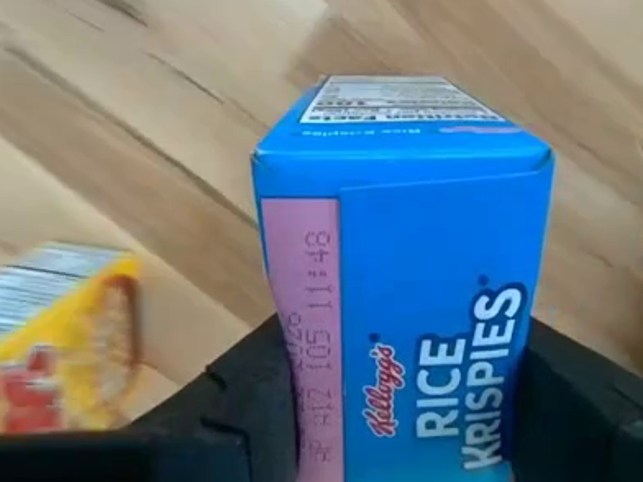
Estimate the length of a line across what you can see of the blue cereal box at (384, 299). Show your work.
Actual span: about 4.1 cm
Edges: (273, 297), (532, 303)
Span in the image = sqrt((532 - 273)^2 + (303 - 297)^2) = 259 px
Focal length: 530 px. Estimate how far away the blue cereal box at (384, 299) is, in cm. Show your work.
Depth = focal length * actual span / span in the image = 530 * 4.1 / 259 = 8.4 cm
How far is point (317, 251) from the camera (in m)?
0.082
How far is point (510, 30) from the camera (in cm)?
19.8
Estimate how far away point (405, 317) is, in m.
0.086
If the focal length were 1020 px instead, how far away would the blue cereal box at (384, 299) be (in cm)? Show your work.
Depth = focal length * actual span / span in the image = 1020 * 4.1 / 259 = 16.1 cm
